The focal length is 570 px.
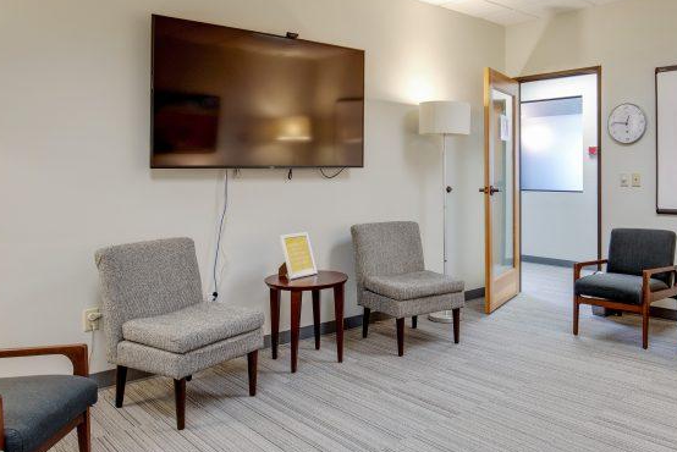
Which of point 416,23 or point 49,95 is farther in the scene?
point 416,23

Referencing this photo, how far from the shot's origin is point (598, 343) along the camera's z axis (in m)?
4.32

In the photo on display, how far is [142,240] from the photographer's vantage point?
3.91 meters

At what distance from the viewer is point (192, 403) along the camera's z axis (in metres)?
3.55

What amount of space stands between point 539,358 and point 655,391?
0.83m

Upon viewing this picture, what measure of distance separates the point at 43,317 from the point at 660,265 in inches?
171

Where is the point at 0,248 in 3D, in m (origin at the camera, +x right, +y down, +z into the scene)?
(-1.81, 0.09, 3.47)

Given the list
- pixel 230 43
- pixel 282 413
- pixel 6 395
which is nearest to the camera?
pixel 6 395

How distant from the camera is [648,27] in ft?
15.4

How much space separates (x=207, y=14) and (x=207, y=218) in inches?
55.5

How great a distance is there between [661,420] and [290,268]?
247cm

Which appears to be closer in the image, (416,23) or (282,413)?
(282,413)

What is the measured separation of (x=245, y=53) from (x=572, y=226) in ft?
16.9

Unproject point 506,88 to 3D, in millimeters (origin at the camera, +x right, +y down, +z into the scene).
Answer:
(1709, -1394, 5522)

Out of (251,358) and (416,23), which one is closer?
(251,358)

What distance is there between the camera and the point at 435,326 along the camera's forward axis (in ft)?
16.2

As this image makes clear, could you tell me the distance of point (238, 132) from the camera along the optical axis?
4.06m

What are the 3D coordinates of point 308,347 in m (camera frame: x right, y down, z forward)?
(-0.19, 0.87, 4.48)

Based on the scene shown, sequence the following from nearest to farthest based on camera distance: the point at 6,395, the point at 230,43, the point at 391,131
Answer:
the point at 6,395 → the point at 230,43 → the point at 391,131

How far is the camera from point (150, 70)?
375cm

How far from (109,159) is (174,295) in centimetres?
92

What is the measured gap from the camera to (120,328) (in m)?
3.43

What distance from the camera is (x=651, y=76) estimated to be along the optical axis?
4742 millimetres
